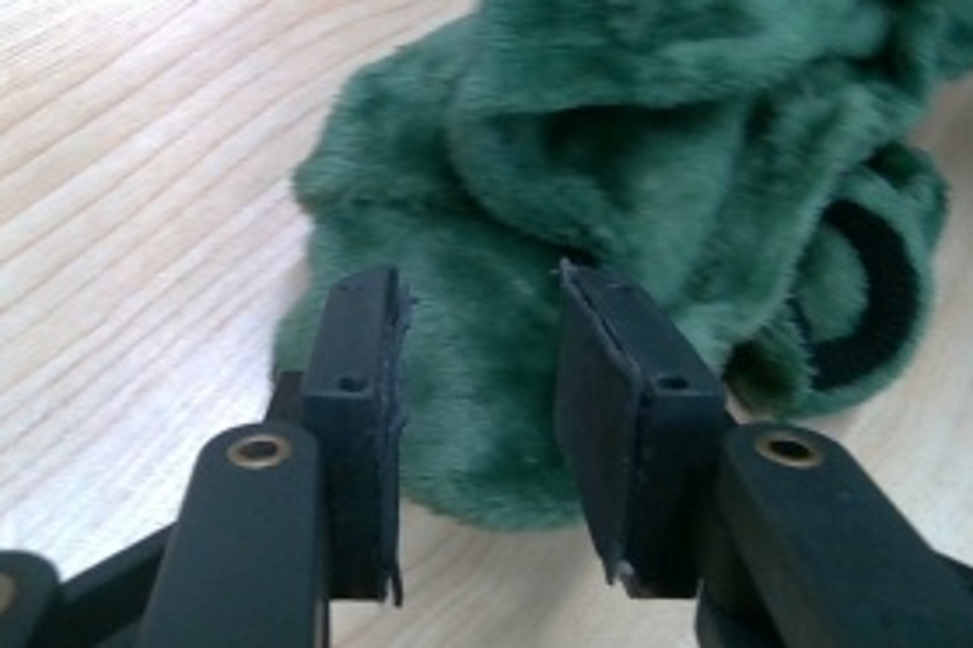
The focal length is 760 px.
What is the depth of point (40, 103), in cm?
19.2
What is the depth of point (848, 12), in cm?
15.1
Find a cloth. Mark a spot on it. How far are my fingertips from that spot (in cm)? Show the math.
Where the fingertips would meet: at (467, 338), depth ≈ 11.4 cm
Cloth: at (645, 120), depth ≈ 13.8 cm
Ahead = object depth - fingertip depth = 13.8 - 11.4 = 2.4 cm
Right of the fingertips ≈ 3.4 cm
Down from the fingertips ≈ -3.8 cm
Distance = √(ahead² + right² + down²) = √(2.4² + 3.4² + (-3.8)²) = 5.6 cm
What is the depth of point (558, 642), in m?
0.157
